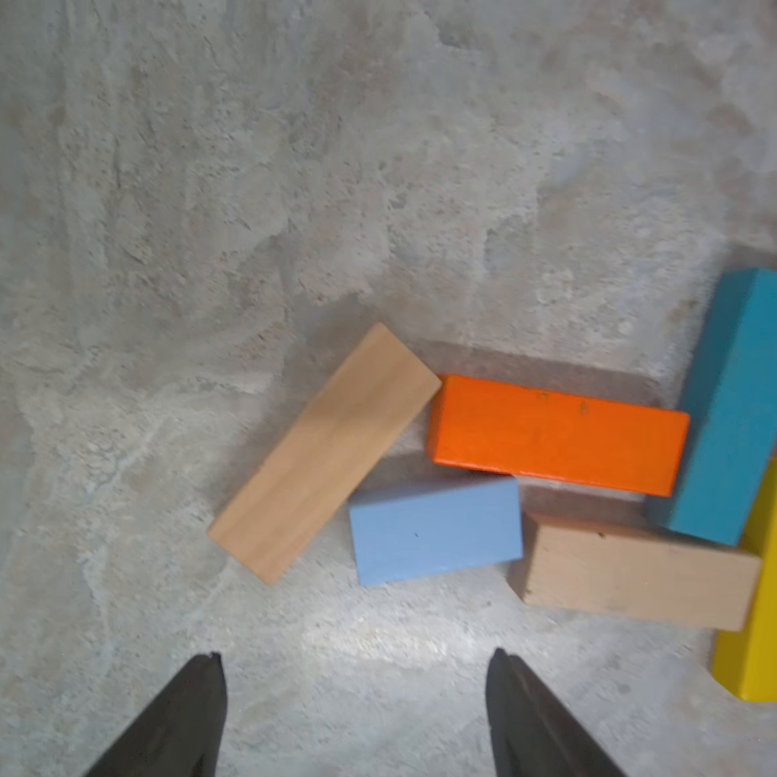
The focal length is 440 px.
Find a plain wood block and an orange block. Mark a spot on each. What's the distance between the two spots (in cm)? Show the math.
Plain wood block: at (324, 452), depth ~ 14.6 cm
Orange block: at (559, 433), depth ~ 15.3 cm
Difference in the image plane ~ 8.1 cm
Depth difference = 15.3 - 14.6 = 0.7 cm
Distance = sqrt(difference in the image plane**2 + depth difference**2) = sqrt(8.1**2 + 0.7**2) = 8.1 cm
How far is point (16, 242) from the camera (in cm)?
14.0
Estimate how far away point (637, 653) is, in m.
0.180
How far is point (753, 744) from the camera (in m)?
0.192
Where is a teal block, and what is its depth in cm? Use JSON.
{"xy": [740, 406], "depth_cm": 15.6}
